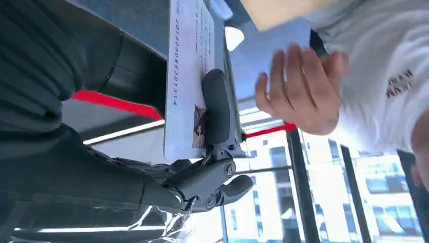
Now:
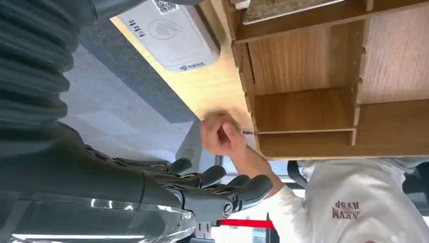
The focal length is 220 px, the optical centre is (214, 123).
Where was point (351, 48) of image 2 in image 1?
out of view
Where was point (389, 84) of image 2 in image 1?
out of view
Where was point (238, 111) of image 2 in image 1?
out of view
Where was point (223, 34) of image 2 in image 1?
out of view
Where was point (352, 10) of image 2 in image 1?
out of view
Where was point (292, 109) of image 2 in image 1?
out of view
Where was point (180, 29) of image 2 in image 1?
out of view
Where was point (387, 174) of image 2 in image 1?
out of view
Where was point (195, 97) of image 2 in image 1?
out of view
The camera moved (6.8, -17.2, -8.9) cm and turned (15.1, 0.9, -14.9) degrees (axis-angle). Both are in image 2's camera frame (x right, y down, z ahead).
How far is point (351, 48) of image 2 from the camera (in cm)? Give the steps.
Same point in image 1: out of view, so can't triangulate
Depth: about 19.2 cm
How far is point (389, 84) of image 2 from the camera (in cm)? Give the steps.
Same point in image 1: out of view, so can't triangulate
Depth: about 21.9 cm
